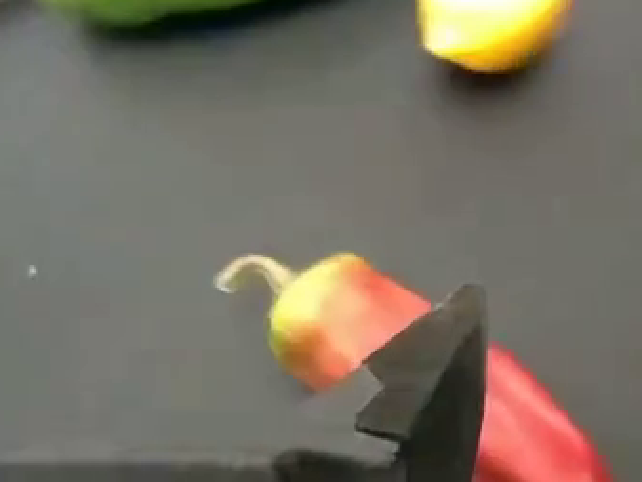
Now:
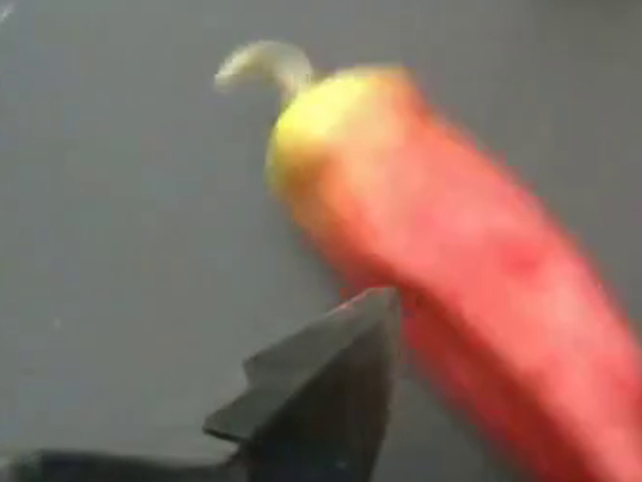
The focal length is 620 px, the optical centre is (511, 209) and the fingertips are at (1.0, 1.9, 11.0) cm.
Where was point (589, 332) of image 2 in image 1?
[534, 420]
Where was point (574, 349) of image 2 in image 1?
[527, 434]
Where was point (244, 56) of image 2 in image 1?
[233, 271]
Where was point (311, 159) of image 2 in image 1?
[303, 336]
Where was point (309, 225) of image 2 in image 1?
[311, 383]
